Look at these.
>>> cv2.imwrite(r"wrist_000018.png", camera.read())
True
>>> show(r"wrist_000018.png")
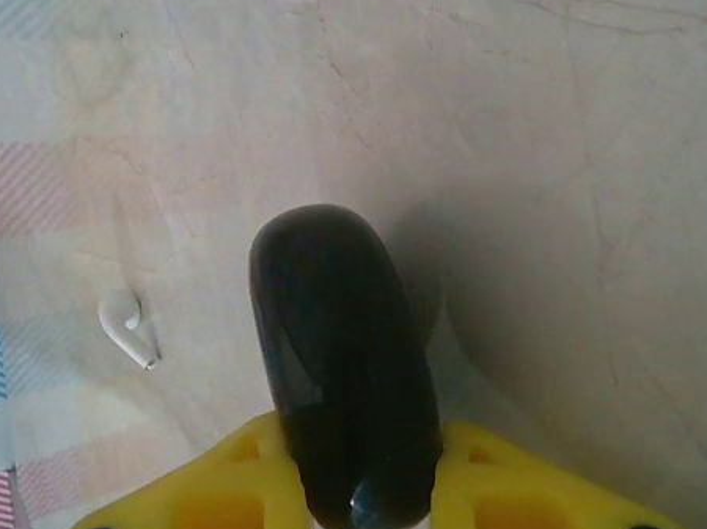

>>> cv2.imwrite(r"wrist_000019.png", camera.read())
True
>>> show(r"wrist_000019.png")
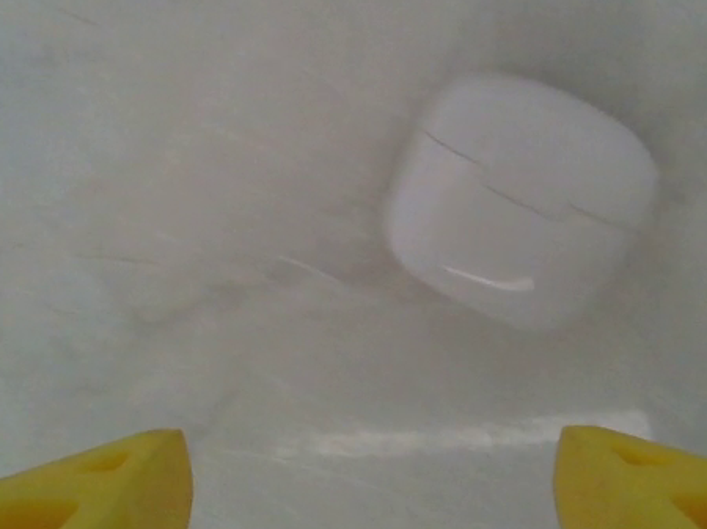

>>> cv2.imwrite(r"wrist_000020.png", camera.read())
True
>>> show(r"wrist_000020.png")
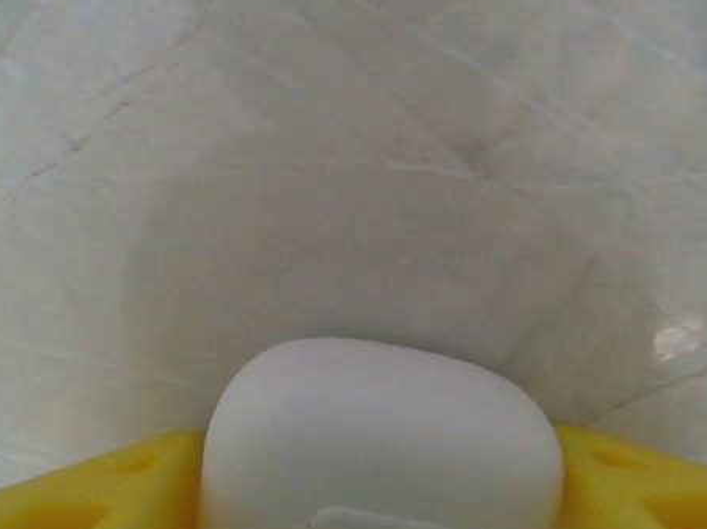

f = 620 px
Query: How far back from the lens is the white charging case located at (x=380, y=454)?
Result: 7.1 cm
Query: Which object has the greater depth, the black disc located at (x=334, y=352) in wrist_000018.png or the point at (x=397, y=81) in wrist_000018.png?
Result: the point at (x=397, y=81) in wrist_000018.png
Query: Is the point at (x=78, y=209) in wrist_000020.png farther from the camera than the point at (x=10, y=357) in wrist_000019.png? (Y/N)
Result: N
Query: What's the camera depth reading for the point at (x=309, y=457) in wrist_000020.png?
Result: 7.1 cm
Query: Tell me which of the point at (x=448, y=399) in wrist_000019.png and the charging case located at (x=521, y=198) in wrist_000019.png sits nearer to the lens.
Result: the charging case located at (x=521, y=198) in wrist_000019.png
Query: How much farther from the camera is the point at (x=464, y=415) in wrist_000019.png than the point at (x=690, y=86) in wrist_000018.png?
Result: 8.9 cm
